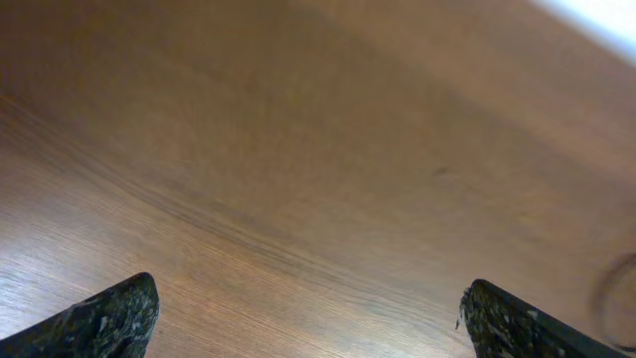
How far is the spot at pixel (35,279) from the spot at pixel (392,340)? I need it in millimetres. The real-world distance between the spot at pixel (35,279) and the spot at pixel (392,340) is approximately 379 millimetres.
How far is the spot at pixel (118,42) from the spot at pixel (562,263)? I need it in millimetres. The real-world distance between the spot at pixel (118,42) and the spot at pixel (562,263) is approximately 555 millimetres.
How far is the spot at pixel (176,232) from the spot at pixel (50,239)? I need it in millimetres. The real-world distance between the spot at pixel (176,232) and the spot at pixel (50,239) is approximately 121 millimetres.
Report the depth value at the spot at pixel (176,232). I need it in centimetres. In camera coordinates, the spot at pixel (176,232) has a depth of 33 centimetres.
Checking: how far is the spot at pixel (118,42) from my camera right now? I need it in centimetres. The distance between the lens and the spot at pixel (118,42) is 31 centimetres.
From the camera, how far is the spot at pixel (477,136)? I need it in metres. The spot at pixel (477,136) has a depth from the camera of 0.37 metres.
